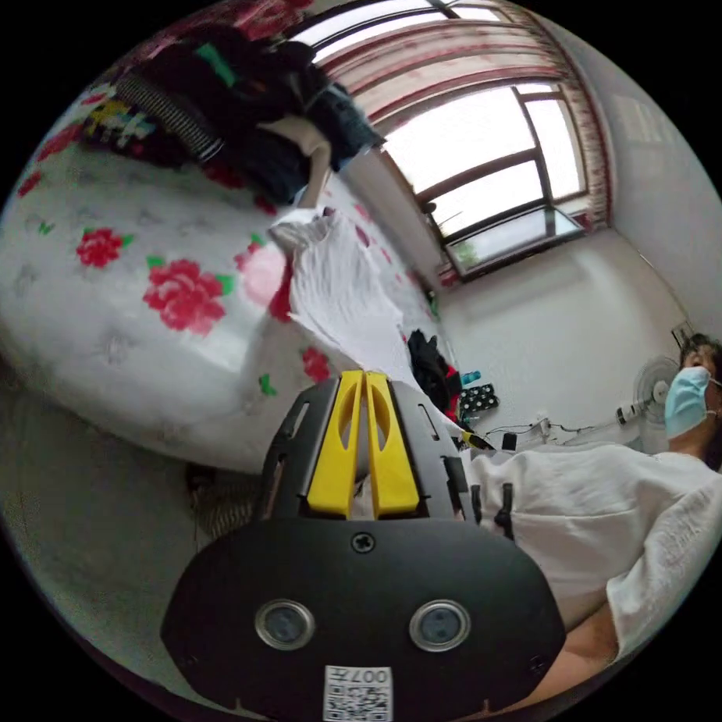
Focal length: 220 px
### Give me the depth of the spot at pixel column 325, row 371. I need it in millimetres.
About 561 mm.

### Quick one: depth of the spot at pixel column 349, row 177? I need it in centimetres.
About 175.5 cm.

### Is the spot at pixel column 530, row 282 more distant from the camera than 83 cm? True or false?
True.

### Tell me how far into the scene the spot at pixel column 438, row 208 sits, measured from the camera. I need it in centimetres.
About 231.7 cm.

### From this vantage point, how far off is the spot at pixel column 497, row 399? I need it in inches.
About 74.8 in.

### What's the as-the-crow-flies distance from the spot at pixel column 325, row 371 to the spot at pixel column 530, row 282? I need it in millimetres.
About 2729 mm.

